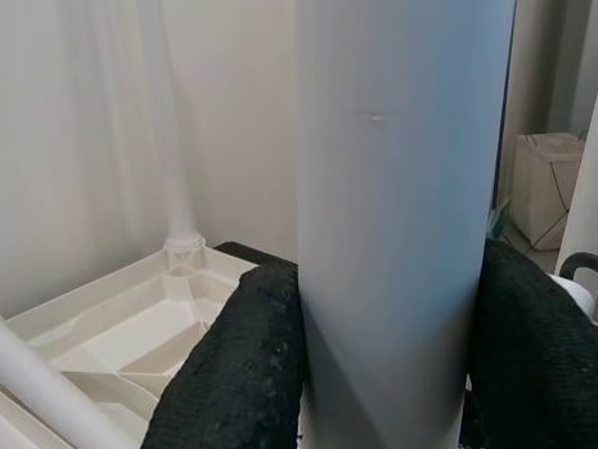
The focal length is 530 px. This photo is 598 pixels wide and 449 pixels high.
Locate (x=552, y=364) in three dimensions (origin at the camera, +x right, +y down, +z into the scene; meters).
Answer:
(0.031, 0.017, 0.061)

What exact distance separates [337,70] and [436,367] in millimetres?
47

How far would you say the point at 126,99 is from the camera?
26.38 inches

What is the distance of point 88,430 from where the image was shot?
0.46m

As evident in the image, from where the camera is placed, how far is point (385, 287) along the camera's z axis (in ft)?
0.24

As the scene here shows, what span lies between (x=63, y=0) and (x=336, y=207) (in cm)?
62.7

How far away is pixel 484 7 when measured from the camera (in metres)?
0.07

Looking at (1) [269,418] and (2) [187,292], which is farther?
(2) [187,292]

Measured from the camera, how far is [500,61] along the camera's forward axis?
2.72 inches

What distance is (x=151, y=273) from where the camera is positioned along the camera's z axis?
2.312 feet

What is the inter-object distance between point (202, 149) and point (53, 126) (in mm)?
209

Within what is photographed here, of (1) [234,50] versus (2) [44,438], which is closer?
(2) [44,438]

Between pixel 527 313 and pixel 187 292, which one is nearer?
pixel 527 313

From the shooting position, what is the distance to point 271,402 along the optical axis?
0.203 ft

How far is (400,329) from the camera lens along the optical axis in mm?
76

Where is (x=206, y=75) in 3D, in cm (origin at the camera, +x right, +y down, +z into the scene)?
(-12.8, -20.8, 74.6)

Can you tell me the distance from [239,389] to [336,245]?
0.03 meters

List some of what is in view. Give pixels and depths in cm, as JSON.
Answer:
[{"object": "leg", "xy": [398, 241], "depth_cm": 7.2}]
